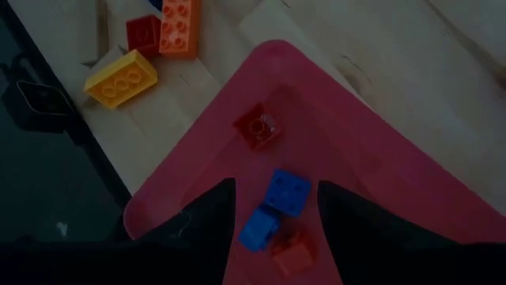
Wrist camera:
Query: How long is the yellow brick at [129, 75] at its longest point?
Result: 0.066 m
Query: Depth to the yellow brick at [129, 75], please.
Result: 0.252 m
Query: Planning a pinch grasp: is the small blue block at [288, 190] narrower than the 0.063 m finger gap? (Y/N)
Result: Y
